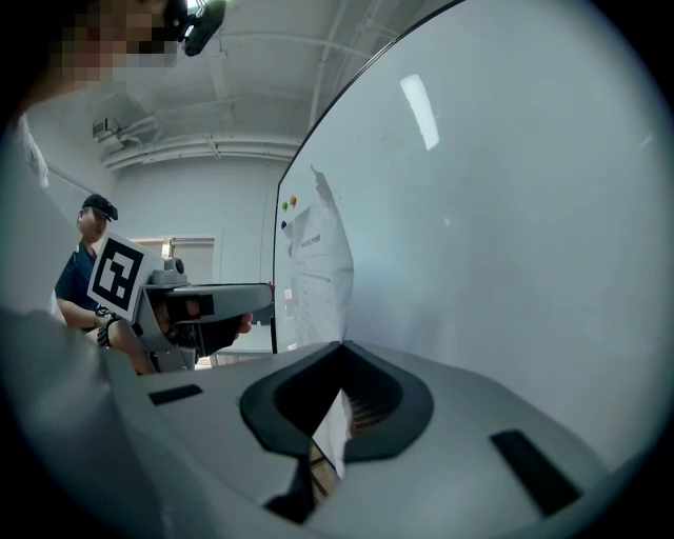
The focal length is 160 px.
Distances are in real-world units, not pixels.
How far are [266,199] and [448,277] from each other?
217.0 cm

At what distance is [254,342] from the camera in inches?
63.96

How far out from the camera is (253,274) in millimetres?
1718

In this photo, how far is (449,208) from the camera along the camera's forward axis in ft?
0.36

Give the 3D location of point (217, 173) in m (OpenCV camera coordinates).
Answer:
(-1.617, -1.245, 1.637)

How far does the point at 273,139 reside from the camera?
1.49m

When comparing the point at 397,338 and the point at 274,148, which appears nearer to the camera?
the point at 397,338

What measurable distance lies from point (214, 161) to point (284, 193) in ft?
7.27

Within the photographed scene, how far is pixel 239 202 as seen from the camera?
1.72 metres

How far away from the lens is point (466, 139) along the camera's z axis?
0.09 metres

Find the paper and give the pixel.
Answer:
[334,425]

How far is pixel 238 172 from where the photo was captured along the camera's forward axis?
5.690ft

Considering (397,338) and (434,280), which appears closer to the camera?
(434,280)

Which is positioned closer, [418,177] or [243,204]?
[418,177]

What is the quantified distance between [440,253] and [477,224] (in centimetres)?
3.6

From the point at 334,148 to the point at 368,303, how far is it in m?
0.28

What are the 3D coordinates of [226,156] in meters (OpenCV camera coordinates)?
(-1.558, -1.536, 1.682)

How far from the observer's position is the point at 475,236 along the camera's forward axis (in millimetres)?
93
